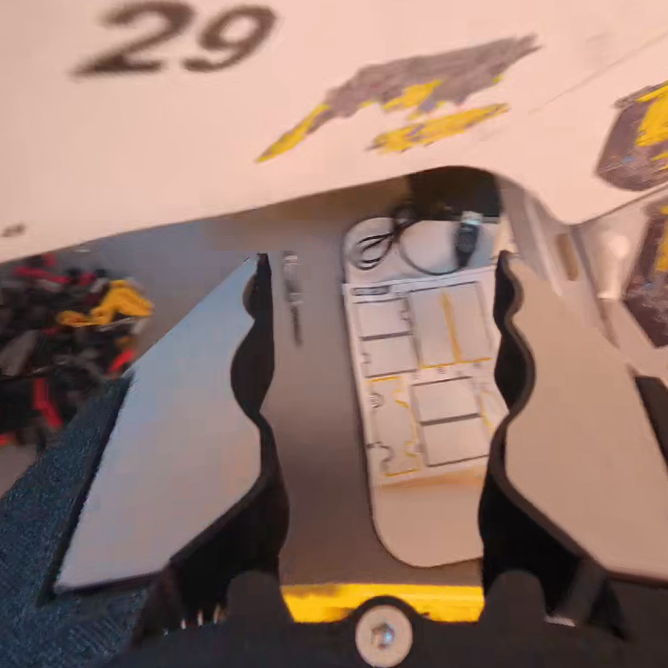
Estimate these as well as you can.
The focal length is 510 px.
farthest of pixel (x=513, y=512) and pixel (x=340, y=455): pixel (x=340, y=455)
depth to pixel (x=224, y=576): 3 inches
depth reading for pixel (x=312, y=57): 3 inches
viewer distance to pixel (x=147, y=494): 3 inches
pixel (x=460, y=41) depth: 3 inches
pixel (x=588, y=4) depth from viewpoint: 3 inches
